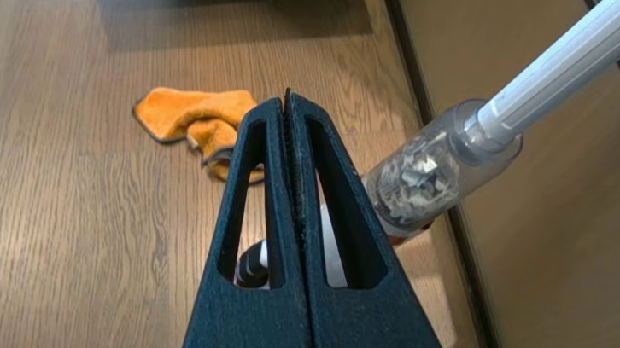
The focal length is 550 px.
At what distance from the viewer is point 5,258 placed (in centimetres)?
67.4

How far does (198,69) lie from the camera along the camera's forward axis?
2.737 feet

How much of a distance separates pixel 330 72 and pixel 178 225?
13.23 inches

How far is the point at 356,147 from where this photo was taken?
31.67 inches

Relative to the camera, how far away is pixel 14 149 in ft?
2.433

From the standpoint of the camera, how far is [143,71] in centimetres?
82.3

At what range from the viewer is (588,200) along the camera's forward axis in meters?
0.476

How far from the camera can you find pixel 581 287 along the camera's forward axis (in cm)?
49.5

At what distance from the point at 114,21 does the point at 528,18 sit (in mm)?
633

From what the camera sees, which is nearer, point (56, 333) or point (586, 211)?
point (586, 211)

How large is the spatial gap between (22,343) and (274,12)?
0.620 m

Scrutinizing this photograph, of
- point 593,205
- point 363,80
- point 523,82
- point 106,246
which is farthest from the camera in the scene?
point 363,80

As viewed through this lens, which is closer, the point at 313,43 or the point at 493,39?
the point at 493,39

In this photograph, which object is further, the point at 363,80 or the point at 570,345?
the point at 363,80

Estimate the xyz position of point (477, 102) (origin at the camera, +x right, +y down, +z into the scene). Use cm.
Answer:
(12.4, -5.5, 42.9)

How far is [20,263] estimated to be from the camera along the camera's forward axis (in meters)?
0.674

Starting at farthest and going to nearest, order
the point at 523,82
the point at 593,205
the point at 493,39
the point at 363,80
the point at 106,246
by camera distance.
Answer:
the point at 363,80
the point at 106,246
the point at 493,39
the point at 593,205
the point at 523,82

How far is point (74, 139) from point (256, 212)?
0.287 m

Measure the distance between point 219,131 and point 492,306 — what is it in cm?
39.7

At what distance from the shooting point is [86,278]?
676 mm

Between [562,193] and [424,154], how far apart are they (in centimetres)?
14.6

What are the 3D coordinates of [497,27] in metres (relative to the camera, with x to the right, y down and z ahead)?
(0.190, -0.152, 0.583)

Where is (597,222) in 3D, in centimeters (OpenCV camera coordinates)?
(22.5, 3.7, 46.7)
